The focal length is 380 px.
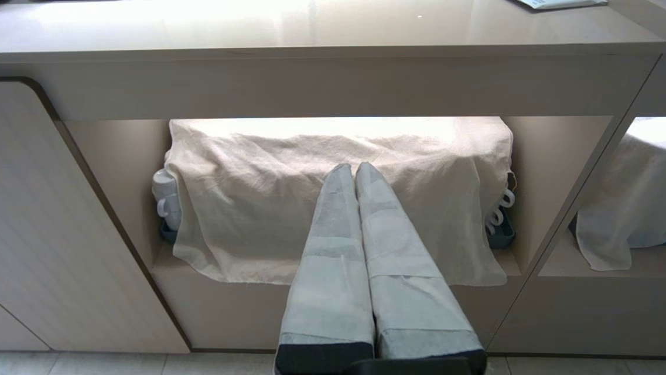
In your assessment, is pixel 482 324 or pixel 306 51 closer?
pixel 306 51

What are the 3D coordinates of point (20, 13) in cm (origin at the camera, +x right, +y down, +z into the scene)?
(-50.1, -27.9, 60.0)

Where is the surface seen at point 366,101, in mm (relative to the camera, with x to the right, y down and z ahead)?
(45, -117, 524)

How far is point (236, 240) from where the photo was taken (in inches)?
32.45

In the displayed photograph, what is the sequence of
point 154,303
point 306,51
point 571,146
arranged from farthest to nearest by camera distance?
1. point 154,303
2. point 571,146
3. point 306,51

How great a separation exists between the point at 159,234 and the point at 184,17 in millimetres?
485

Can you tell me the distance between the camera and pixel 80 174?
601 millimetres

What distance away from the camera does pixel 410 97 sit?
520 millimetres

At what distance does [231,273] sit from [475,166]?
1.810ft

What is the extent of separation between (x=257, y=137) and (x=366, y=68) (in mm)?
387

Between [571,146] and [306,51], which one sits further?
[571,146]

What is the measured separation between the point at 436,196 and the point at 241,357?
2.366ft

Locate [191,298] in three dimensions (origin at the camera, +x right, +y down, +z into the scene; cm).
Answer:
(-33.7, 26.4, 88.8)

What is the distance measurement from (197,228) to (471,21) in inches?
25.40

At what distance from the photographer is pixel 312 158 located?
800 millimetres

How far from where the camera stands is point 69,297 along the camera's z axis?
865mm

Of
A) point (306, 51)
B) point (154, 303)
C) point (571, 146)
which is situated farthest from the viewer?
point (154, 303)

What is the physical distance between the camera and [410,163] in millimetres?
771

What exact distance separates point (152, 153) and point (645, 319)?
1204 mm

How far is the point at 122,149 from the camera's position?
2.253ft

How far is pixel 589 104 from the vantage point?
0.53 m

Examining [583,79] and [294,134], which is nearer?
[583,79]

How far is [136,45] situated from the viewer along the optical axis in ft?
1.59
